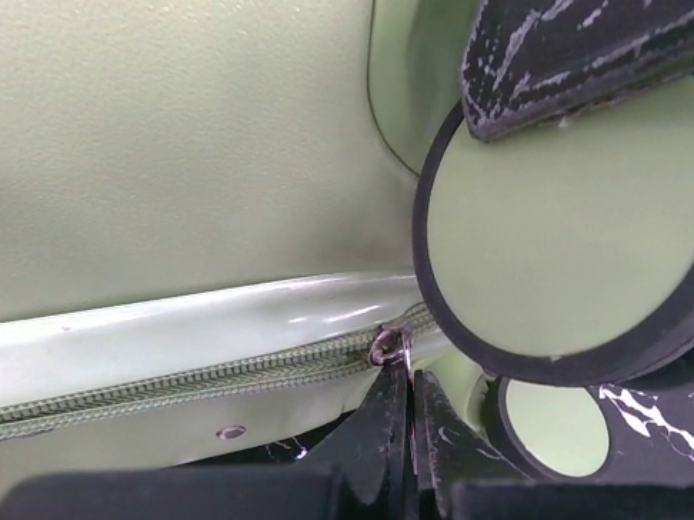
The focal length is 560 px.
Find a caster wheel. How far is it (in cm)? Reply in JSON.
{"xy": [589, 247], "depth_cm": 7.8}
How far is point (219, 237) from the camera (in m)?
0.110
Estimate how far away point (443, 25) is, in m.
0.101
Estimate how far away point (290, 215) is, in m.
0.113
